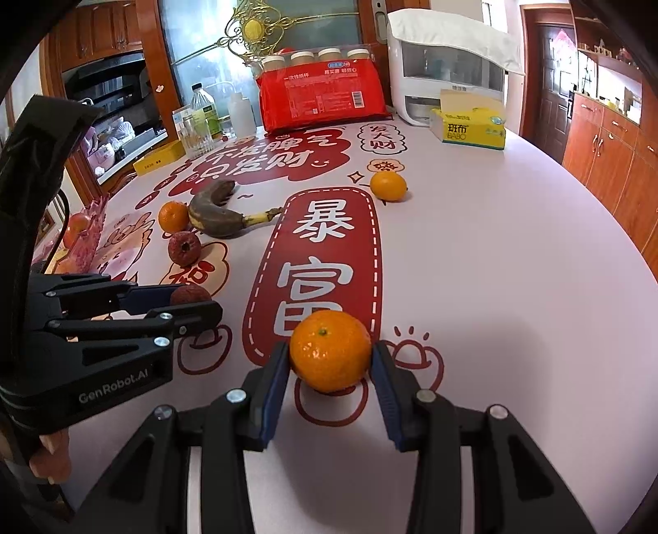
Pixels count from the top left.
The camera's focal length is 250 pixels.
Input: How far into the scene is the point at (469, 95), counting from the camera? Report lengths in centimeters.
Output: 33 cm
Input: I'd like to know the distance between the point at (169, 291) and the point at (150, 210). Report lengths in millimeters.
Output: 299 mm
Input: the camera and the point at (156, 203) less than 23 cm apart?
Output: no
